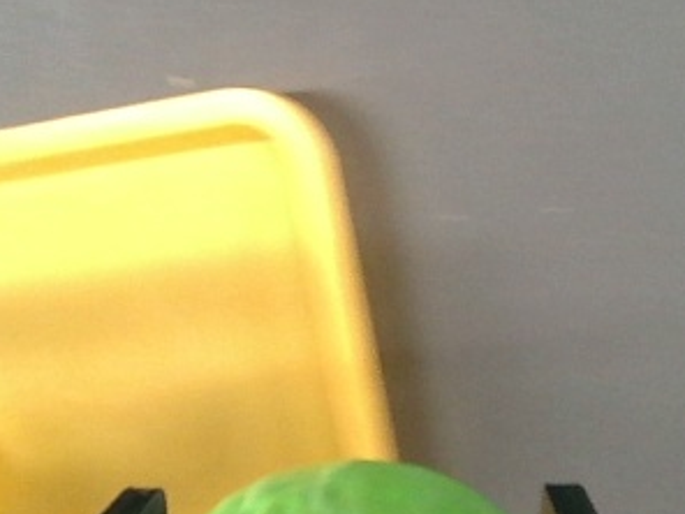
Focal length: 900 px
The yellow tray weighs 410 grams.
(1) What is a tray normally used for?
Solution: A tray is normally used for holding or carrying things.
(2) Estimate the depth separation of point [1, 290] relative to point [598, 492]. (Unit: millimeters)
Solution: 63
(3) Judge whether point [327, 77] lies more than 200 millimetres away from the camera.
Solution: yes
(4) How far does the camera sit from point [373, 103], in millimeters?
Solution: 370
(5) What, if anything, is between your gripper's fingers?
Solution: A rounded green object
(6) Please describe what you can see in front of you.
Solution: A yellow tray with a raised rim and a rounded corner sits on a plain grey surface. At the bottom edge, the top of a rounded green object shows between two dark gripper tips.
(7) is the tray located at [89, 285] further away than 200 millimetres from cam
Solution: yes
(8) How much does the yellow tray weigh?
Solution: The yellow tray weighs 410 grams.
